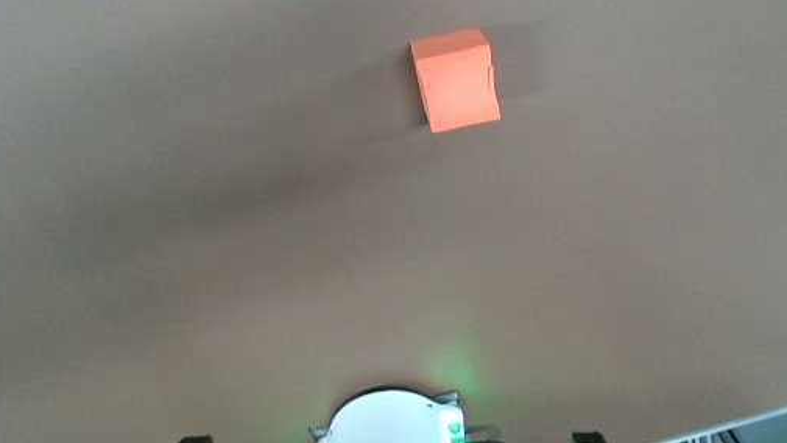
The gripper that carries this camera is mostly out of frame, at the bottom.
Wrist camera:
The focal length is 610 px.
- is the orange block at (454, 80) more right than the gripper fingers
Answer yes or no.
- Yes
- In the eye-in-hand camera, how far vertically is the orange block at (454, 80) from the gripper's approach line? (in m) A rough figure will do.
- Looks like 0.13 metres up.
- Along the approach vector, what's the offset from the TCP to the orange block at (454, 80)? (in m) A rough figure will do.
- 0.33 metres ahead.
